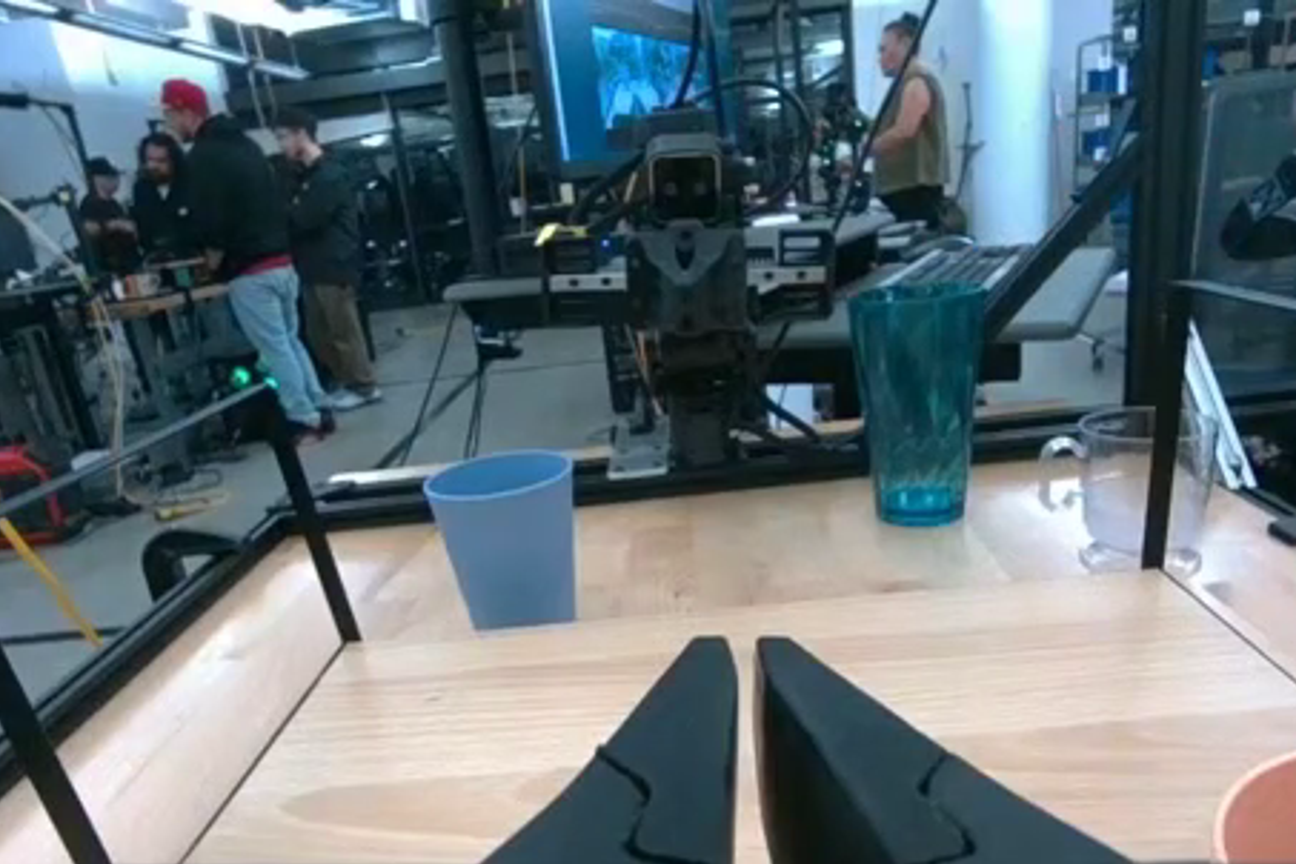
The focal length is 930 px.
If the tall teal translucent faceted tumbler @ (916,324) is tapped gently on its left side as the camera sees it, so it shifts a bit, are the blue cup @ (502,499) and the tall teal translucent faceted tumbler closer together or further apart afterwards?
further apart
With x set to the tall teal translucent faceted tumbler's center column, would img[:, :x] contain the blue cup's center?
yes
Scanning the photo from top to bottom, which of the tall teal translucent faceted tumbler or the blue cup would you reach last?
the blue cup
